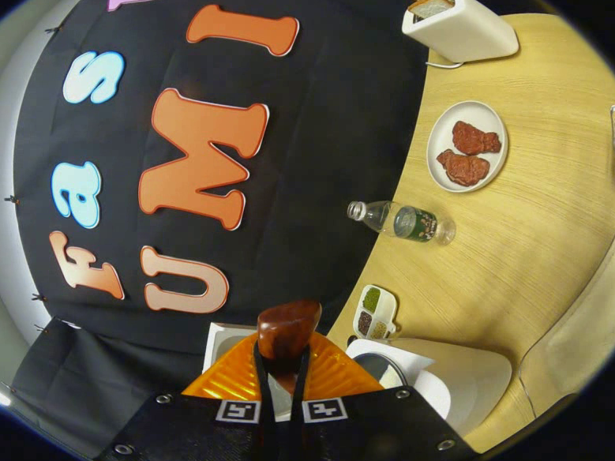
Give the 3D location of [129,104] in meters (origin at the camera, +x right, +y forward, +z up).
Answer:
(-0.464, 0.462, 0.379)

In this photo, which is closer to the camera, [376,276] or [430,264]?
[430,264]

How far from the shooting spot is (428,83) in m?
0.521

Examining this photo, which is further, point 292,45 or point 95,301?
point 95,301

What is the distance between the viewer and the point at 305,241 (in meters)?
0.747

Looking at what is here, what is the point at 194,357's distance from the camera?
85.3cm

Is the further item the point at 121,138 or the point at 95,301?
the point at 95,301

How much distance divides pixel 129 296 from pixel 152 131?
2.195 feet

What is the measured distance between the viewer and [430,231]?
42.1cm

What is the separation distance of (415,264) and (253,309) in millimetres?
585

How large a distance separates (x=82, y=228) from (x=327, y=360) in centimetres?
89.4

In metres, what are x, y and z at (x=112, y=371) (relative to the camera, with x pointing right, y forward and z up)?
(-0.743, 0.611, -0.666)

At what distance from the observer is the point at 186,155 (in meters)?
0.564

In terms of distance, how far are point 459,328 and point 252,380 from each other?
0.450 metres

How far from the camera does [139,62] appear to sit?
409 millimetres

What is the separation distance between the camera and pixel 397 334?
54.3 cm

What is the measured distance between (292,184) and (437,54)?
612mm

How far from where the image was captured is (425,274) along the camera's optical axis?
1.682 feet

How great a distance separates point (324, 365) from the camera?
0.093 m

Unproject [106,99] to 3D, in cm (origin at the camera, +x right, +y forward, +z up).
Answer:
(-54.6, 43.2, 41.1)

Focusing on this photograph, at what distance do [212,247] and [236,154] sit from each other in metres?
0.315
